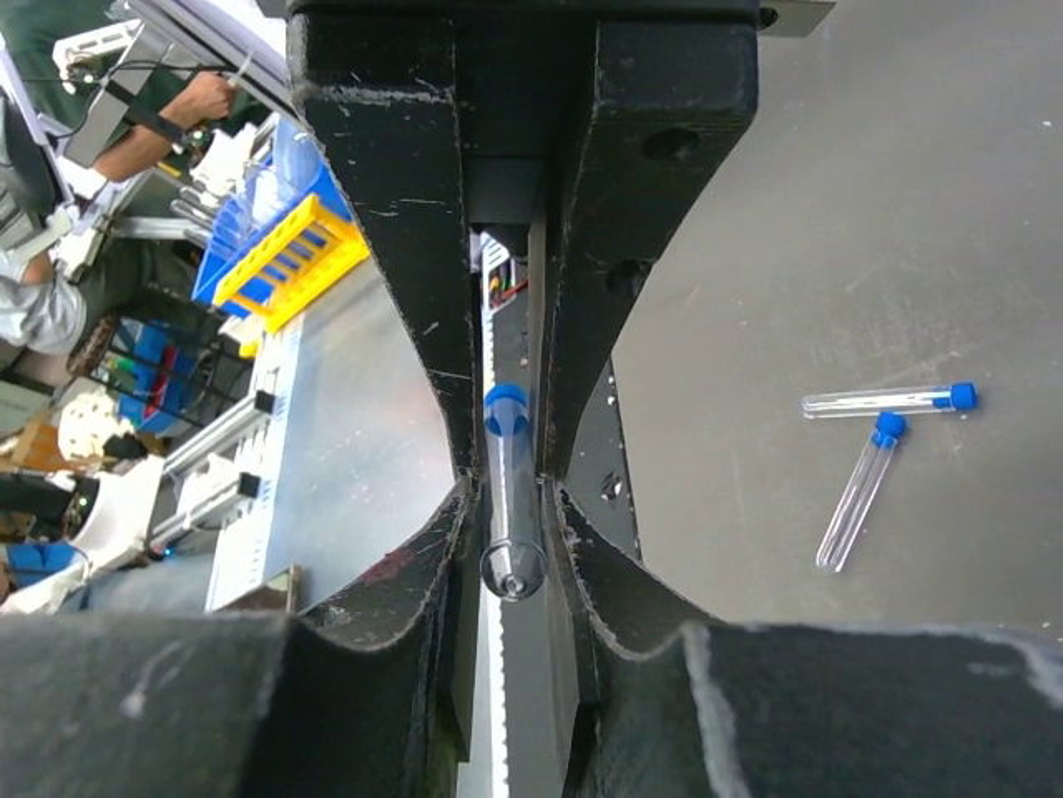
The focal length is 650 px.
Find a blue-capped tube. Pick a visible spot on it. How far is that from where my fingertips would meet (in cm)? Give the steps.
Where the fingertips would meet: at (514, 493), depth ≈ 14.9 cm
Blue-capped tube: at (891, 424), depth ≈ 32.9 cm
Ahead = object depth − fingertip depth = 32.9 − 14.9 = 18.0 cm
Right of the fingertips ≈ 18.7 cm
Down from the fingertips ≈ -1.0 cm
Total distance = √(ahead² + right² + down²) = √(18.0² + 18.7² + (-1.0)²) = 26.0 cm
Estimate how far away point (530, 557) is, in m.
0.118
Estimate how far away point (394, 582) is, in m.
0.086
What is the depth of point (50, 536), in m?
0.920
